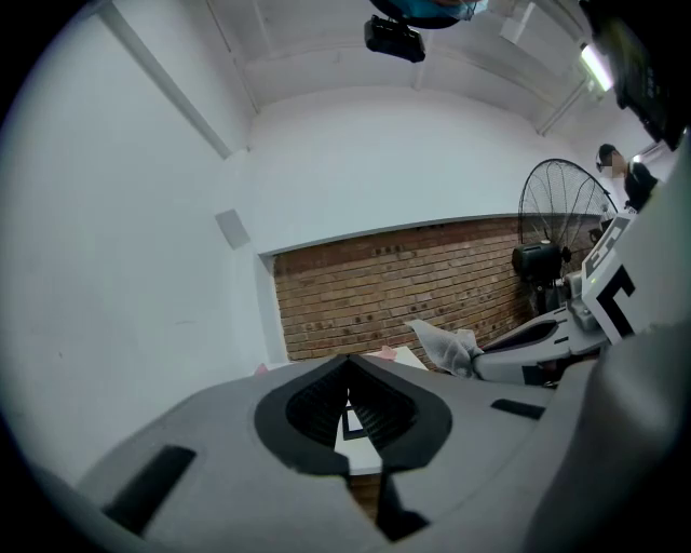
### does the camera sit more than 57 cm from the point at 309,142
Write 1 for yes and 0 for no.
1

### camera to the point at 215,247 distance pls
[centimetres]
about 74.1 cm

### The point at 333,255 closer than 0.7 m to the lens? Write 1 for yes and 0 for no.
0

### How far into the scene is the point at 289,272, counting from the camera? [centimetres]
about 107.3 cm

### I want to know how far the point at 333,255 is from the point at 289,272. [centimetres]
about 31.8 cm

